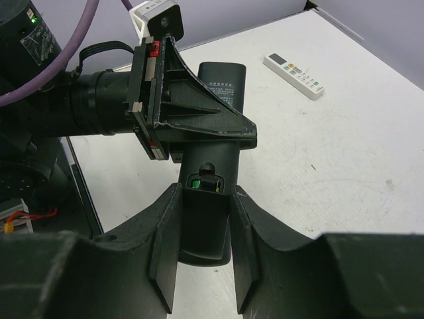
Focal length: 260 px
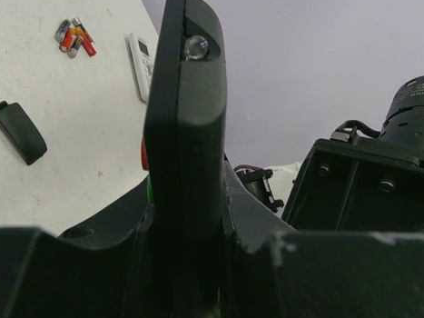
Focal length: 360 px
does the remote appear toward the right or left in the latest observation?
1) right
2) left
2) left
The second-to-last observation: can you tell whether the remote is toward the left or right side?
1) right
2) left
1) right
